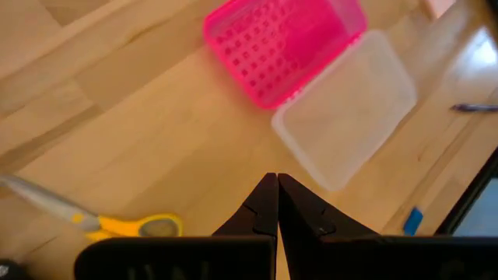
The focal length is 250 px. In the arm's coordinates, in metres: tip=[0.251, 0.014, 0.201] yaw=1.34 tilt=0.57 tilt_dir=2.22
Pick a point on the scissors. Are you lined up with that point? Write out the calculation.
Scissors: pixel (128, 226)
Going straight down, the gripper lands at: (194, 172)
Offset right in the picture ≈ -0.070 m
Offset up in the picture ≈ -0.060 m
Picture right, in the arm's axes = (cos(yaw), sin(yaw)) = (cos(1.34), sin(1.34)) = (0.229, 0.973)
Picture up, in the arm's axes = (-sin(yaw), cos(yaw)) = (-0.973, 0.229)
Move = offset right × picture right + offset up × picture up = -0.070 × (0.229, 0.973) + (-0.060) × (-0.973, 0.229) = (0.042, -0.082) m
Target = tip + move = (0.251, 0.014) + (0.042, -0.082) = (0.293, -0.068) m
Distance to move = √(0.042² + (-0.082)²) = 0.092 m
Lined up (within 0.02 m)? 0.092 ≥ 0.02, so no
